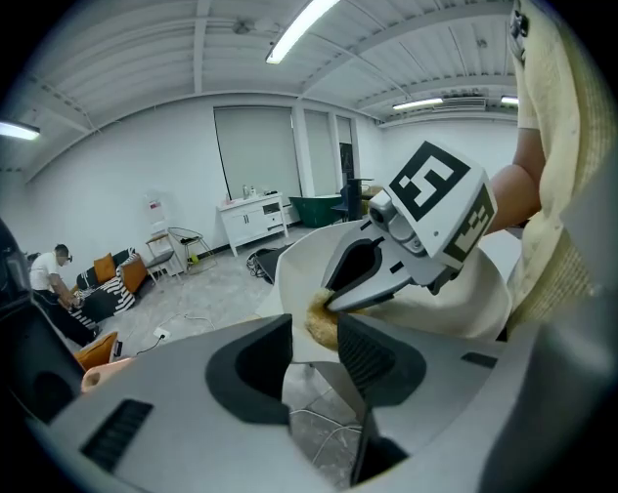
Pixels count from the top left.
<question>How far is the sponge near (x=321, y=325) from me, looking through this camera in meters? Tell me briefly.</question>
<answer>Maybe 0.15 m.</answer>
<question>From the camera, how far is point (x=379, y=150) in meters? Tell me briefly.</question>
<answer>Maybe 3.95 m.</answer>
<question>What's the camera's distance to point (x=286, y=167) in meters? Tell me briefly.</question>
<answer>2.83 m, roughly.</answer>
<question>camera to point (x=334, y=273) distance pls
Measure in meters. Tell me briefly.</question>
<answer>It's roughly 0.18 m from the lens.</answer>
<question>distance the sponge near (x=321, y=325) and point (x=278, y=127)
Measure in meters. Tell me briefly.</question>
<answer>Best guess: 3.45 m.</answer>
